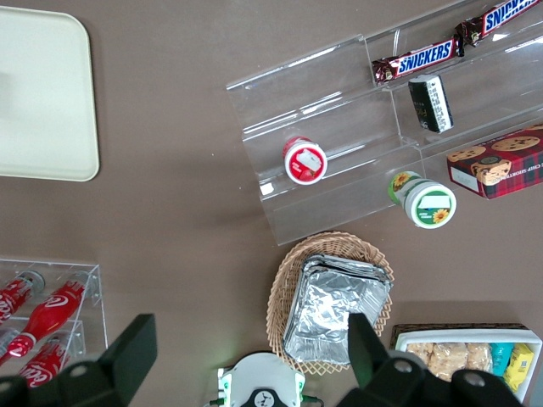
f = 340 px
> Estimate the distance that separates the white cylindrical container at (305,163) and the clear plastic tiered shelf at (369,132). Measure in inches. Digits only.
8.4
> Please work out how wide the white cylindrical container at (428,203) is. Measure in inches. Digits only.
1.9
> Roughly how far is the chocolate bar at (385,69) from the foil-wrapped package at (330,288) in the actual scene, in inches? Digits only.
13.9
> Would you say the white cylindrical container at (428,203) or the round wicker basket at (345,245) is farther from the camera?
round wicker basket
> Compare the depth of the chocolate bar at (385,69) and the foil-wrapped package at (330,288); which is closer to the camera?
chocolate bar
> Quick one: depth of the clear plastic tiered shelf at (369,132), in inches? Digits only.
22.7
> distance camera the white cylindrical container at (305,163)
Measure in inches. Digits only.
16.4
